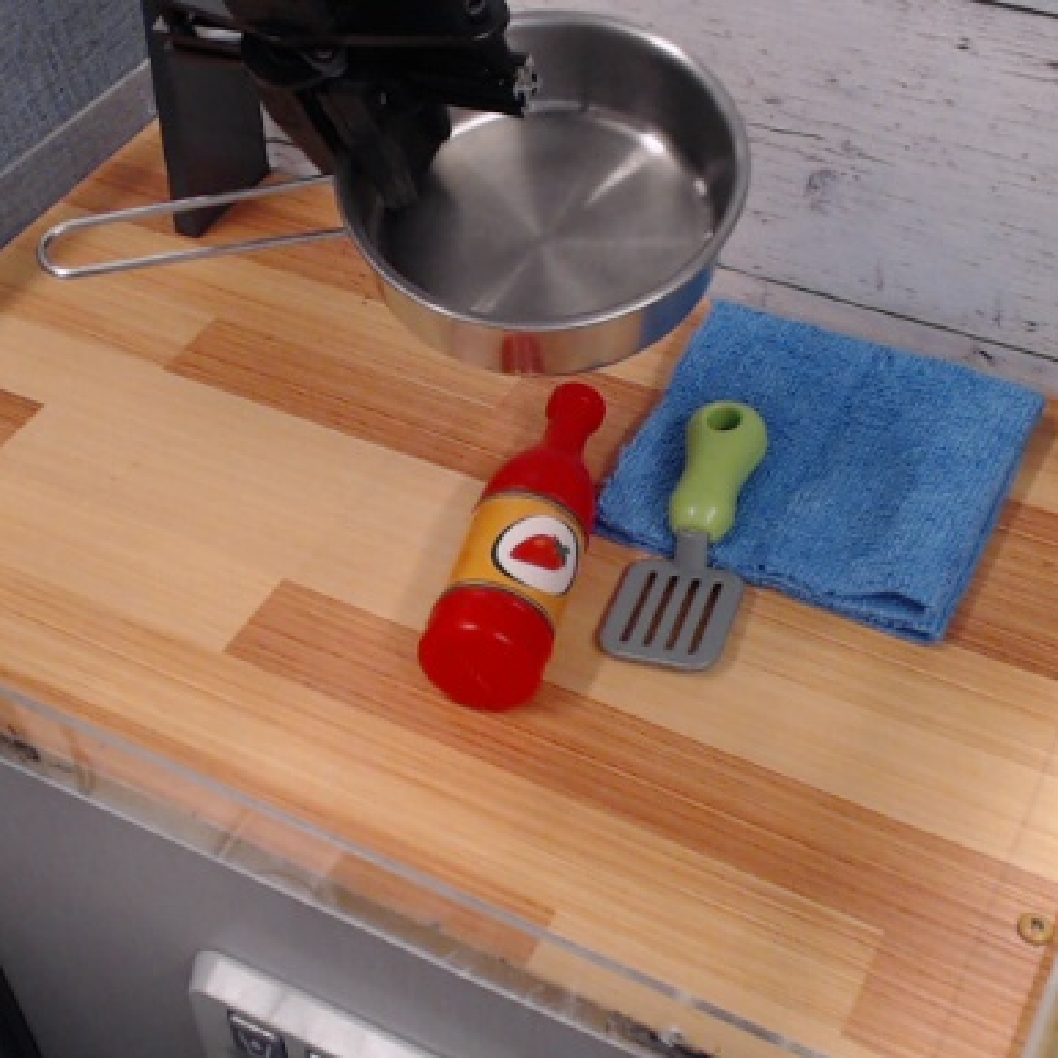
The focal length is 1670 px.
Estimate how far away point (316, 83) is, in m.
0.41
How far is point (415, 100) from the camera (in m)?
0.40
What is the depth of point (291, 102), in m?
0.40
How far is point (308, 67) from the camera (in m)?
0.40
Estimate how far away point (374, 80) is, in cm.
38.2
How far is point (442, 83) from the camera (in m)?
0.39
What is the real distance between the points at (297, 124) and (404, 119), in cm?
3.3
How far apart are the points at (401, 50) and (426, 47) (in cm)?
0.6
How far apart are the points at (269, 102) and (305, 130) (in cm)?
1.1
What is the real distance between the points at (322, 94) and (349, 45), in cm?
2.1
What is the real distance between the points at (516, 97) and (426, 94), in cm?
2.5
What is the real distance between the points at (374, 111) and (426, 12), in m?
0.03
